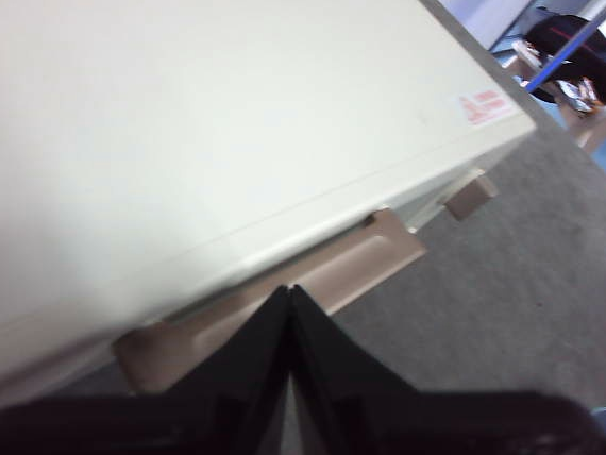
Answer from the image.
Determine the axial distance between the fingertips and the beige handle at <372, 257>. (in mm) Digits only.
78
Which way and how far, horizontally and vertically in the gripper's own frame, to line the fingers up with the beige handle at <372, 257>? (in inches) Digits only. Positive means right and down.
[1.4, 0.9]
